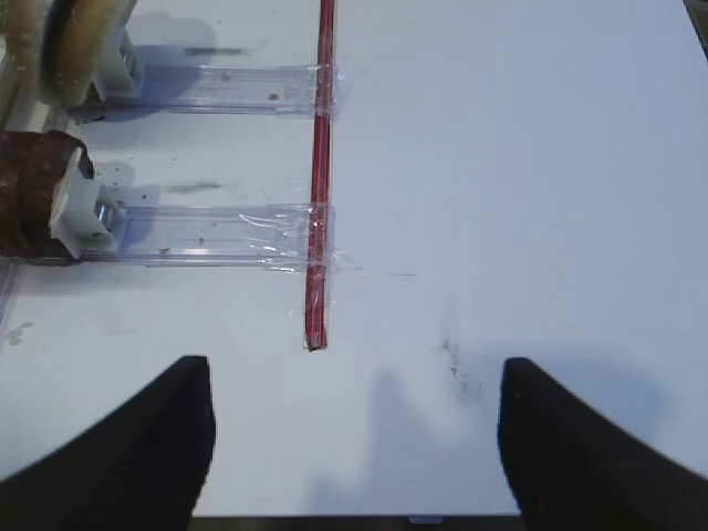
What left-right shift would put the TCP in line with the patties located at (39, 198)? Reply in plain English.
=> I'd say 14.1 centimetres to the left.
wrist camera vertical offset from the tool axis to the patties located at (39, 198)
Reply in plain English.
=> That's 0.5 centimetres up, gripper frame.
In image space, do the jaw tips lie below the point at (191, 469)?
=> No.
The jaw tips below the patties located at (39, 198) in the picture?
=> Yes.
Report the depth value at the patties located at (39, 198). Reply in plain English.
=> Approximately 24.4 centimetres.
